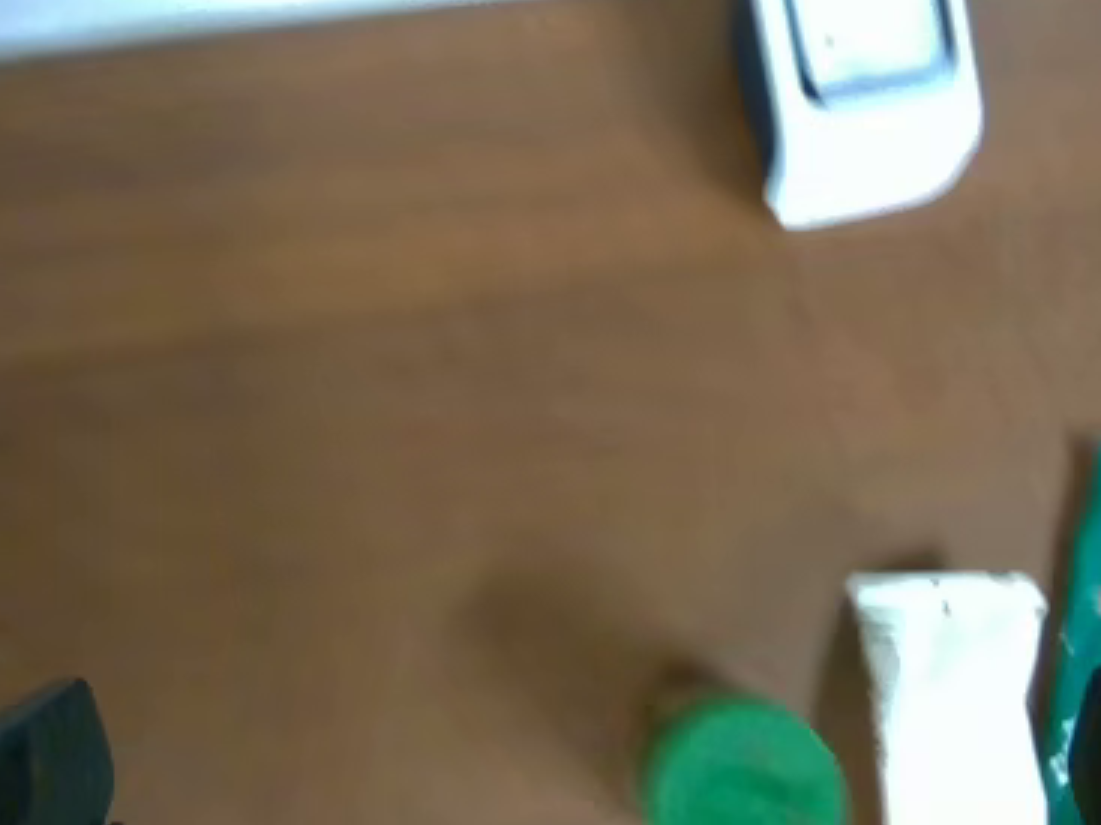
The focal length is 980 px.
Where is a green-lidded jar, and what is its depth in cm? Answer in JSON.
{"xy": [745, 784], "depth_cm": 33.0}
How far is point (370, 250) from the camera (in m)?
0.452
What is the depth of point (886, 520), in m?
0.438
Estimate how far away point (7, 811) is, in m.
0.079
